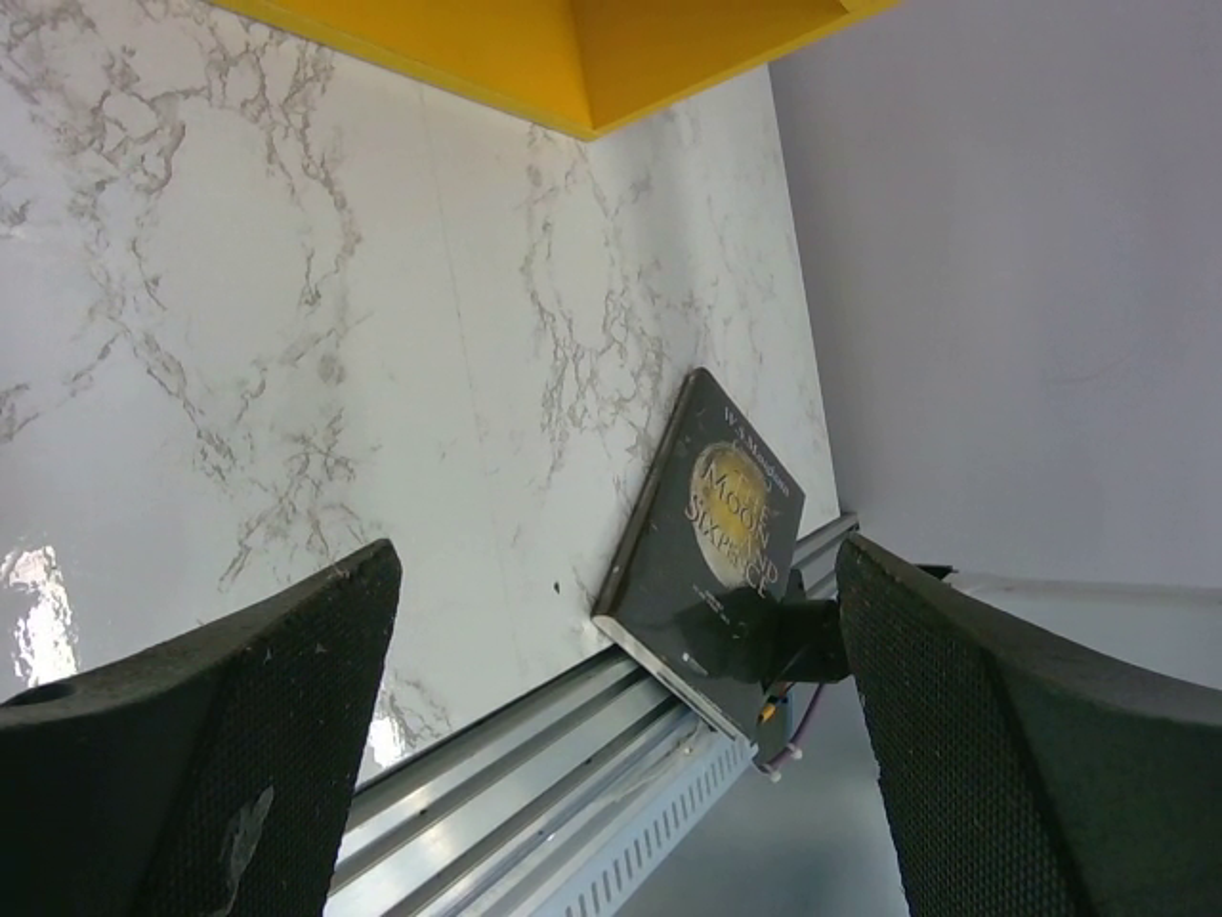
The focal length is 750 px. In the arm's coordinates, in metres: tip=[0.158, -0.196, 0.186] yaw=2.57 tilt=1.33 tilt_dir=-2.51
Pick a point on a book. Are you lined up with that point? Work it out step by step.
Book: at (694, 587)
Going straight down, the gripper lands at: (179, 597)
Error right in the picture ≈ 0.302 m
Error up in the picture ≈ 0.023 m
Picture right, in the arm's axes = (cos(yaw), sin(yaw)) = (cos(2.57), sin(2.57)) = (-0.841, 0.541)
Picture up, in the arm's axes = (-sin(yaw), cos(yaw)) = (-0.541, -0.841)
Move = error right × picture right + error up × picture up = 0.302 × (-0.841, 0.541) + 0.023 × (-0.541, -0.841) = (-0.266, 0.144) m
Target = tip + move = (0.158, -0.196) + (-0.266, 0.144) = (-0.108, -0.052) m
Length of the move = √((-0.266)² + 0.144²) = 0.302 m
Lined up (within 0.02 m)? 0.302 ≥ 0.02, so no
